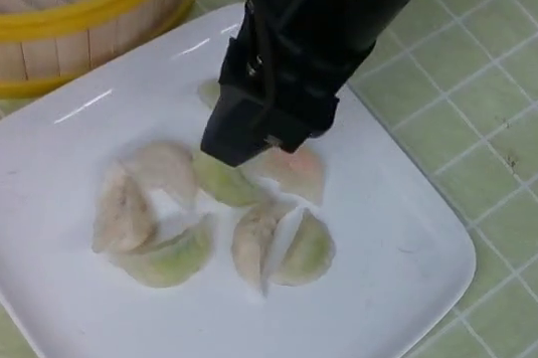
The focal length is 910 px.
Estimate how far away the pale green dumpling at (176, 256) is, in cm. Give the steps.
Real span ≈ 4.9 cm
Endpoints: (132, 277), (212, 240)
Span in the image = √((212 - 132)² + (277 - 240)²) = 88 px
Distance from the camera = focal length · real span / span in the image = 910 · 4.9 / 88 = 50.7 cm
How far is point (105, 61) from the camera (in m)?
0.535
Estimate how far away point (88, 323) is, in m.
0.481
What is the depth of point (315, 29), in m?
0.374
